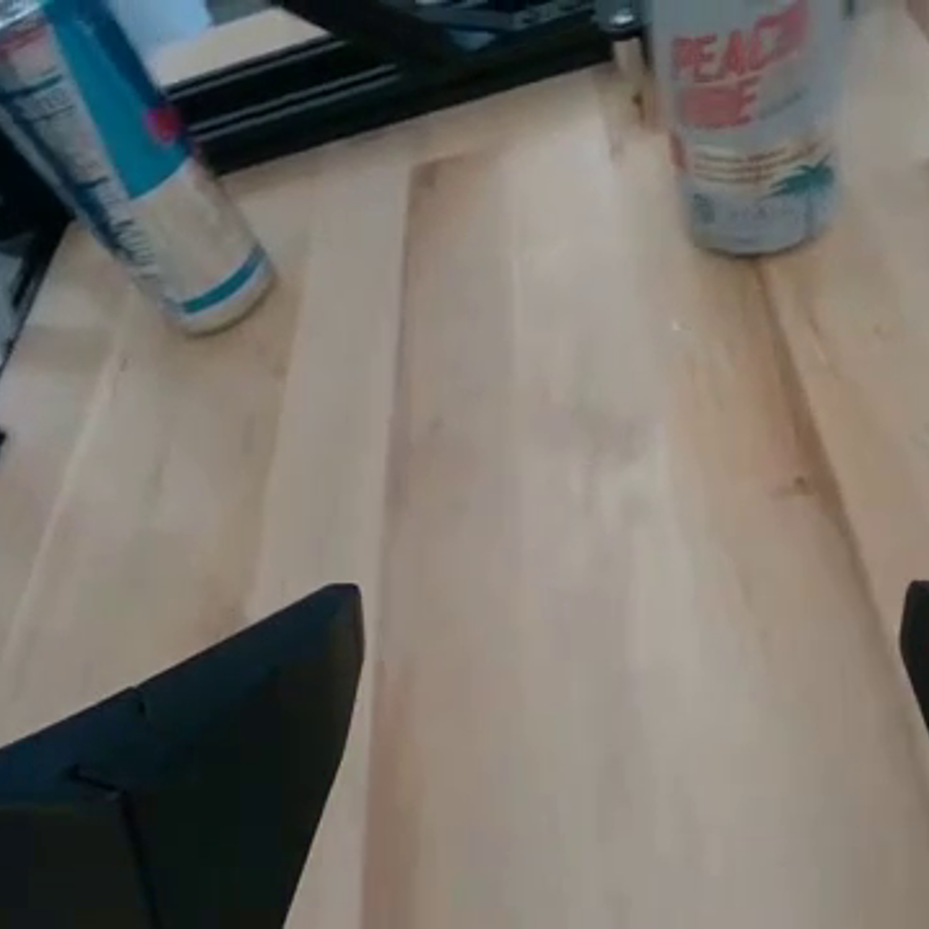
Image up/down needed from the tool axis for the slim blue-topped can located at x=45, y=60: up
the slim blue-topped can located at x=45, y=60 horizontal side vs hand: left
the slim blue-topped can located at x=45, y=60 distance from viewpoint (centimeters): 26
